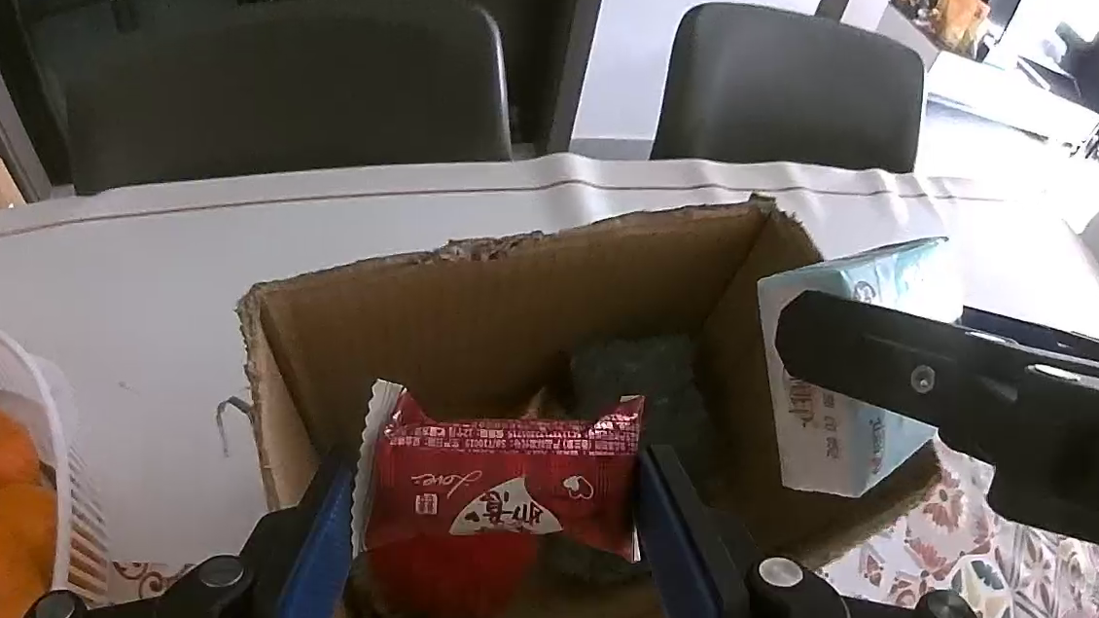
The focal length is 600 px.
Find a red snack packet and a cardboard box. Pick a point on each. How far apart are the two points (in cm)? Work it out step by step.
Red snack packet: at (541, 477), depth: about 10.7 cm
Cardboard box: at (470, 323), depth: about 24.8 cm
Offset across the image: about 3.1 cm
Depth offset = 24.8 - 10.7 = 14.1 cm
Total distance = sqrt(offset across the image^2 + depth offset^2) = sqrt(3.1^2 + 14.1^2) = 14.4 cm
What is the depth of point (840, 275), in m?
0.109
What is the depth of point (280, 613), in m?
0.070
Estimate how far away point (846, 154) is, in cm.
56.8
